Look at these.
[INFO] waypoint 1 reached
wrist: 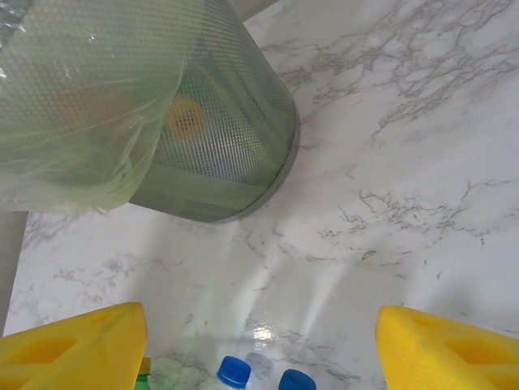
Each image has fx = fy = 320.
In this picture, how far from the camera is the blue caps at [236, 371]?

29.8 centimetres

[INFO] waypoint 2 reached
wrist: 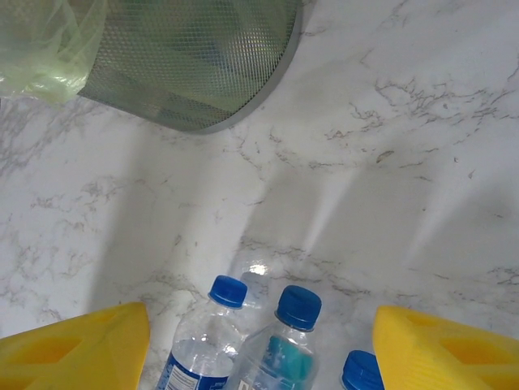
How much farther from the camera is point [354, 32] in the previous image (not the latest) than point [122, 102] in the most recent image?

12.8 centimetres

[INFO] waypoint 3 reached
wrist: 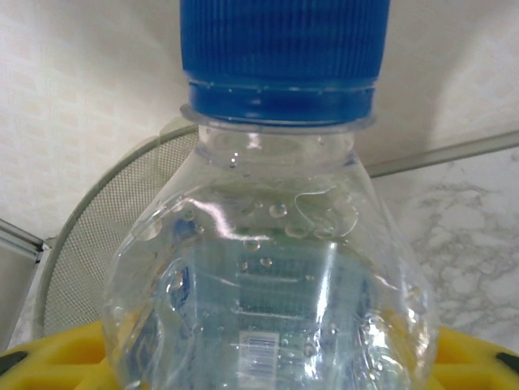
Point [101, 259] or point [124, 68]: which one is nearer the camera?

point [101, 259]

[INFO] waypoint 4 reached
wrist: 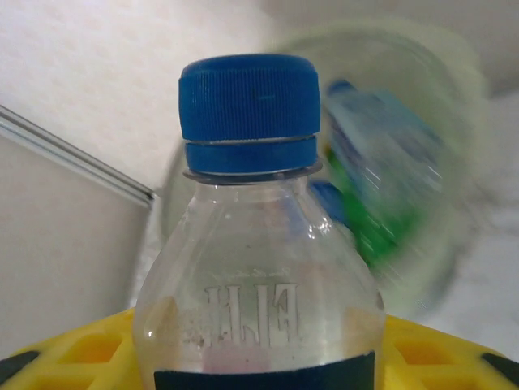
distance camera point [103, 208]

79.1 centimetres

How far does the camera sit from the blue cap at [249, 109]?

6.6 centimetres

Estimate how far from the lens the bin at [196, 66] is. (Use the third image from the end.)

23.7 centimetres

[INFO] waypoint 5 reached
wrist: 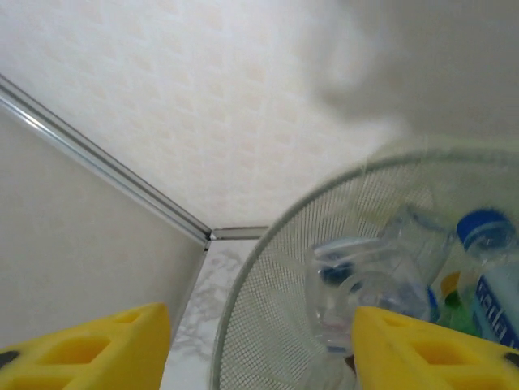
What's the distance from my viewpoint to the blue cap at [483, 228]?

21.3 centimetres

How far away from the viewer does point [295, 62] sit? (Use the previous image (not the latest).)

7.0 centimetres

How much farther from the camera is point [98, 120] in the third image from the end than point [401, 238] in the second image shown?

23.0 centimetres

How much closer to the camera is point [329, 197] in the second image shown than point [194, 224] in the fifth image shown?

55.2 centimetres

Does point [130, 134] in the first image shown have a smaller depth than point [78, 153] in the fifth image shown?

yes

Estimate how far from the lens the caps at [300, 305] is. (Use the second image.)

22.8 centimetres

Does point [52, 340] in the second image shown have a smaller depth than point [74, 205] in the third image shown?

yes

